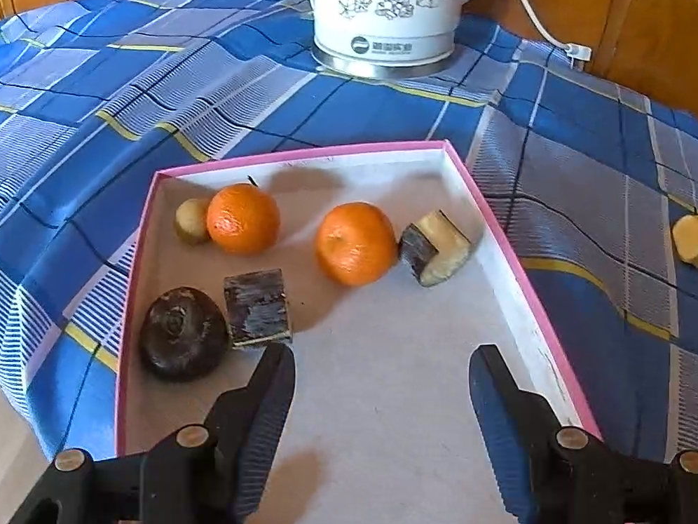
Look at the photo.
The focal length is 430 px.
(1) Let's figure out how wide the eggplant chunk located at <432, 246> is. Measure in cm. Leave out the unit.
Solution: 3.0
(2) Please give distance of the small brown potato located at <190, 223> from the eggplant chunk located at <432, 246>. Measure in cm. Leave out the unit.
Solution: 13.1
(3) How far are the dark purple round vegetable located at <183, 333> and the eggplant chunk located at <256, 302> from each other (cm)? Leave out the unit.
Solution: 3.7
